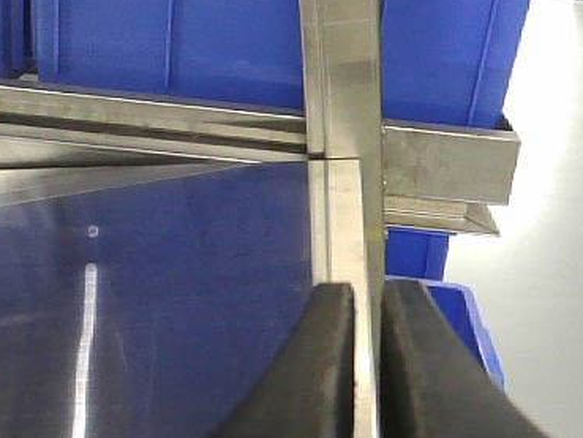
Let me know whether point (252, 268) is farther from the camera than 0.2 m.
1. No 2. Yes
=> 2
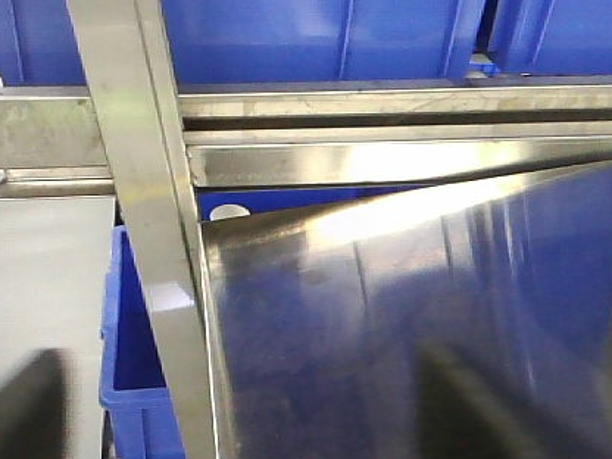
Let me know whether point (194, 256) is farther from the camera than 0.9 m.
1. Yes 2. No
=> 2
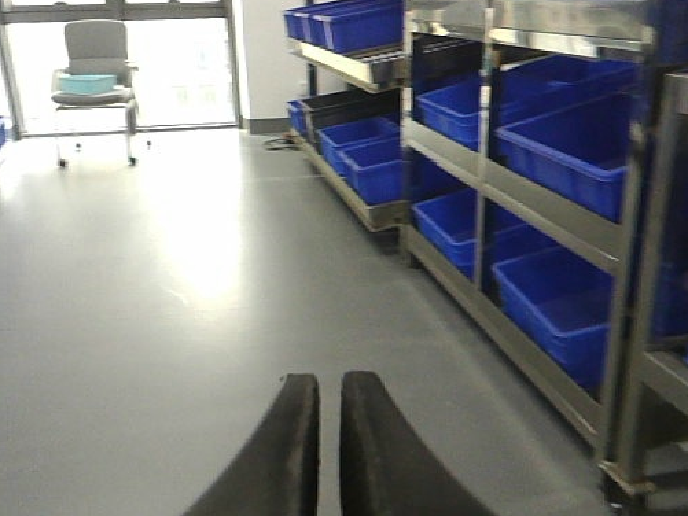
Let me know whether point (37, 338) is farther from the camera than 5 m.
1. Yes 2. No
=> 2
